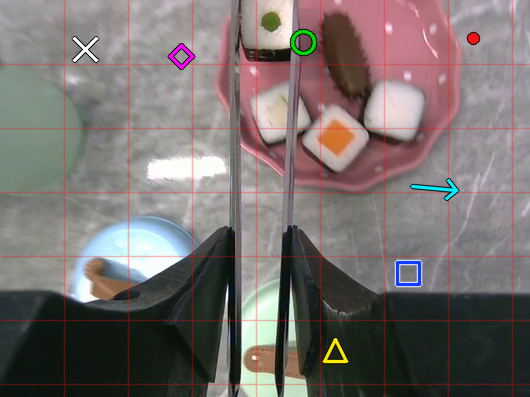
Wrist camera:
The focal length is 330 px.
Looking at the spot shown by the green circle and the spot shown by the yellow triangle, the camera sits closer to the spot shown by the yellow triangle.
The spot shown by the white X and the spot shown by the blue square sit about 34.7 centimetres from each other.
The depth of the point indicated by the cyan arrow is 27.5 centimetres.
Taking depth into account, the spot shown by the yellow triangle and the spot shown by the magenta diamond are 29.3 centimetres apart.
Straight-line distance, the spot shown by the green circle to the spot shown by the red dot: 14.9 centimetres.
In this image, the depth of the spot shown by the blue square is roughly 27.4 centimetres.
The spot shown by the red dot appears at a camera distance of 28.0 centimetres.
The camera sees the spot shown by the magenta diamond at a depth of 28.8 centimetres.
